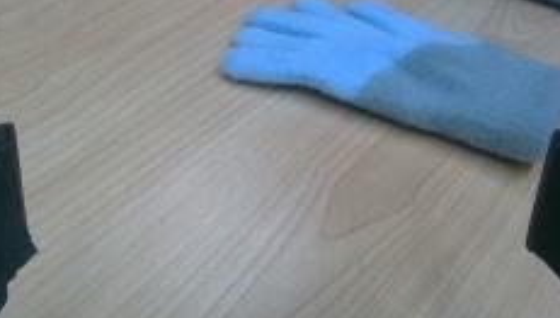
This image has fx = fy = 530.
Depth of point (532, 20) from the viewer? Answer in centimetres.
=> Depth: 27 centimetres.
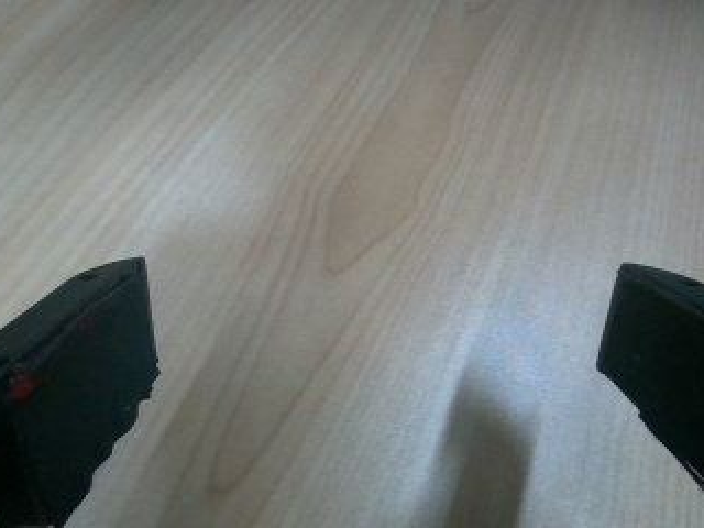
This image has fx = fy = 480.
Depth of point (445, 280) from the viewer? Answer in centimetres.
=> Depth: 13 centimetres.
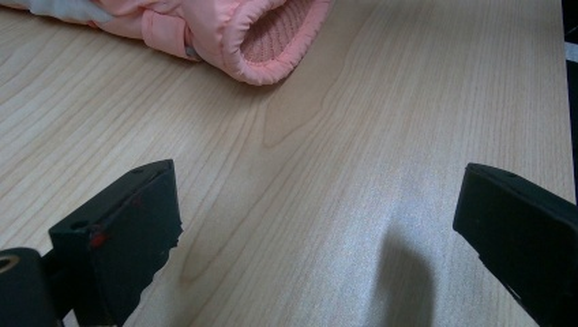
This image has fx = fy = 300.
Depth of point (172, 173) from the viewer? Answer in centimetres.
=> Depth: 8 centimetres.
